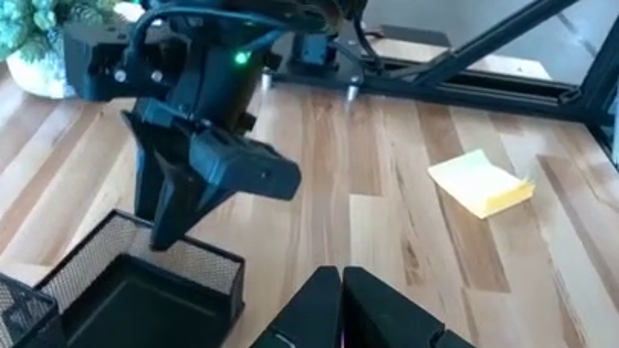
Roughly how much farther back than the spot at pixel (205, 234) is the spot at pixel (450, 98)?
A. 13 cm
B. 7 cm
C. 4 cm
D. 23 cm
D.
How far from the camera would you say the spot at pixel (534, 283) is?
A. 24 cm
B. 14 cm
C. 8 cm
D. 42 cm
D.
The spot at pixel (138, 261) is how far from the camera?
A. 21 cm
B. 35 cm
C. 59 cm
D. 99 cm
B.
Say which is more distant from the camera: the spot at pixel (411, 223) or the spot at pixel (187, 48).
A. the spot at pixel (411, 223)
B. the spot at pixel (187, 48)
A.
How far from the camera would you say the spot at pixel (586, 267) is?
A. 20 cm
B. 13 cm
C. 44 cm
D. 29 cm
C.
